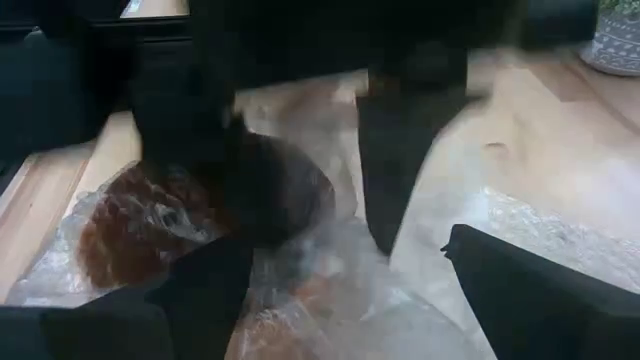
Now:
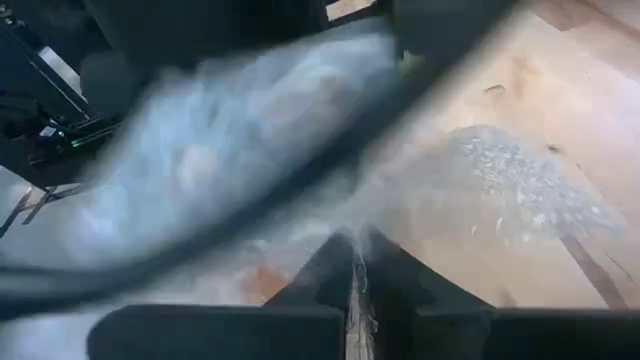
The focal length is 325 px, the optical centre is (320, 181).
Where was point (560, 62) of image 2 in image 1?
[564, 135]
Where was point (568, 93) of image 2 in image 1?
[575, 174]
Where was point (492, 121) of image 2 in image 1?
[493, 185]
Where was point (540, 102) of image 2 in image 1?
[546, 176]
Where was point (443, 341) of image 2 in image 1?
on the gripper
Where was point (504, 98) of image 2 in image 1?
[506, 160]
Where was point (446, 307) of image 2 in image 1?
on the gripper
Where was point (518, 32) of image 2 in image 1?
[519, 88]
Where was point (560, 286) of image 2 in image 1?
out of view
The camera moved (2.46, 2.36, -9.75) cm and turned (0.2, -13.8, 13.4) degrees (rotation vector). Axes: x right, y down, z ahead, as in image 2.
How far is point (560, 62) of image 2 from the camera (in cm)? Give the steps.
Match in image 1: (564, 135)
Lens distortion: small
With the camera's turn undone = (564, 135) rotated by (-0.2, 13.8, -13.4) degrees = (692, 45)
Disparity in x = 692 - 560 = 132 px
Pixels from centre = 692 - 320 = 372 px
Depth = (focal length * move right - pixels from centre * move ahead) / disparity = (325 * 2.46 - 372 * (-9.75)) / 132 = (799.5 - (-3627)) / 132 = 4426.5 / 132 = 33.5 cm
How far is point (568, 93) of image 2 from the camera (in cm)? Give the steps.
Match in image 1: (575, 174)
Lens distortion: small
With the camera's turn undone = (575, 174) rotated by (-0.2, 13.8, -13.4) degrees = (722, 88)
Disparity in x = 722 - 568 = 154 px
Pixels from centre = 722 - 320 = 402 px
Depth = (focal length * move right - pixels from centre * move ahead) / disparity = (325 * 2.46 - 402 * (-9.75)) / 154 = (799.5 - (-3919.5)) / 154 = 4719 / 154 = 30.6 cm
